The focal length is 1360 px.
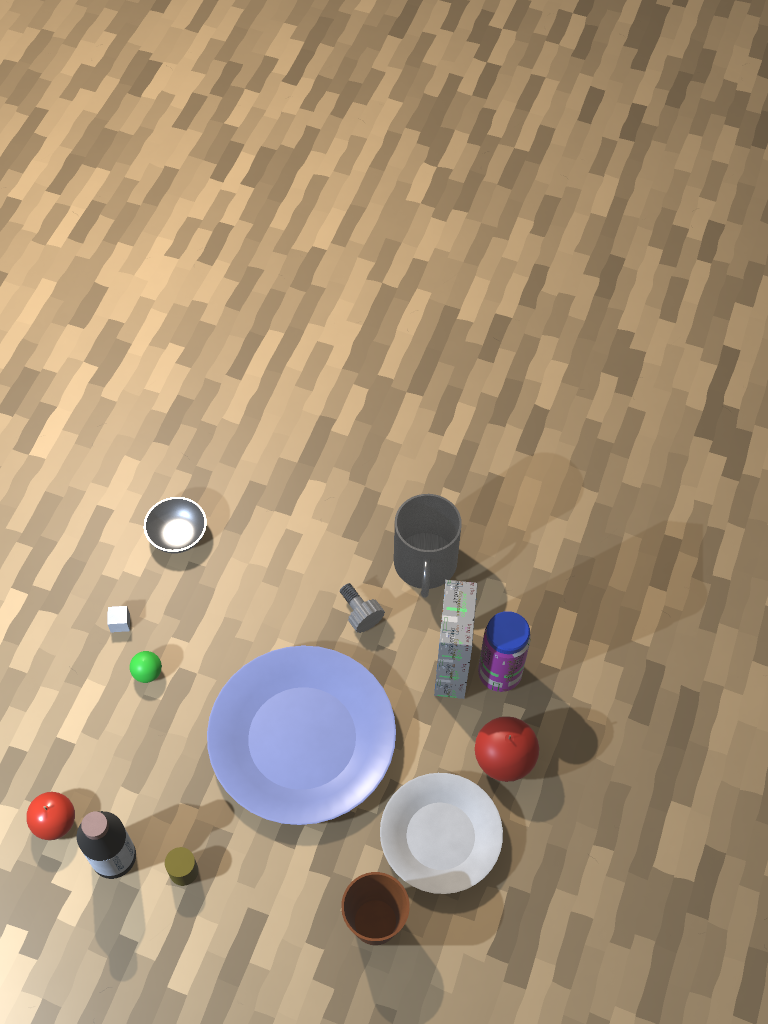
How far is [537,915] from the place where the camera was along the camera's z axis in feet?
5.555

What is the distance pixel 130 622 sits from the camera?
6.194 feet

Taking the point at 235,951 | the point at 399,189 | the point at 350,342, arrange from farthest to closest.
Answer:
the point at 399,189, the point at 350,342, the point at 235,951

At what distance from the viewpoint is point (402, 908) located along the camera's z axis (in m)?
1.646

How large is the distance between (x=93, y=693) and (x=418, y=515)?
1.660 ft

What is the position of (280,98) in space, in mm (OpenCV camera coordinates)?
(-182, -725, 2391)

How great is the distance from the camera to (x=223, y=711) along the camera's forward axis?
1.804 meters

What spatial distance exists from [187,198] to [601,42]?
815 millimetres

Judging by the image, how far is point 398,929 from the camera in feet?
5.267

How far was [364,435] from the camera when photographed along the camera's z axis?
2043mm

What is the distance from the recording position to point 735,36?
8.122ft

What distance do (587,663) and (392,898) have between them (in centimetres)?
42.3

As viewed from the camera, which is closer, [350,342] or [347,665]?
[347,665]

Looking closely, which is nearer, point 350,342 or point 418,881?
point 418,881

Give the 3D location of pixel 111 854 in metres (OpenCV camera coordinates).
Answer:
(-0.326, 0.410, 1.633)

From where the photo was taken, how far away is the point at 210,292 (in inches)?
85.67

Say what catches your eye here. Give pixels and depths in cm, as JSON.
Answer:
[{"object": "box", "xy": [455, 638], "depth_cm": 168.8}, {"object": "bolt", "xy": [361, 609], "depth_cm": 184.8}]

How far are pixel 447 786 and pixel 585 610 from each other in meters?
0.327
